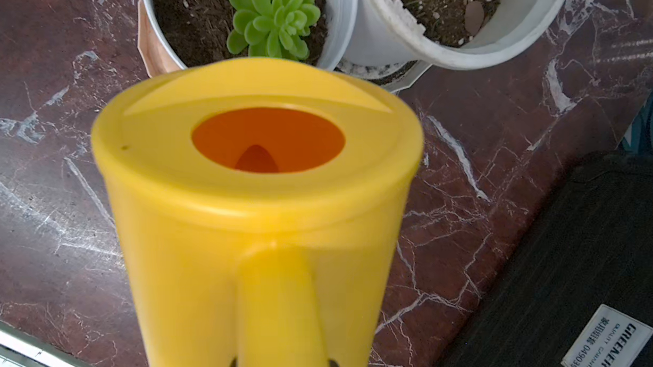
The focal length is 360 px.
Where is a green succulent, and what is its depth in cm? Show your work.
Position in the image: (275, 13)
Endpoints: (229, 2), (319, 11)
Size in the image = √((319 − 229)² + (11 − 2)²) = 90 px
Real size ≈ 5.7 cm
Depth = focal length × real size ÷ size in the image = 360 × 5.7 ÷ 90 = 22.8 cm
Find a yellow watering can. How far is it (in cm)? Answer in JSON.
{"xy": [250, 206], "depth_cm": 7.0}
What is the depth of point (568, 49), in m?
0.43
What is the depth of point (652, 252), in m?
0.33
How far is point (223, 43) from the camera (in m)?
0.23
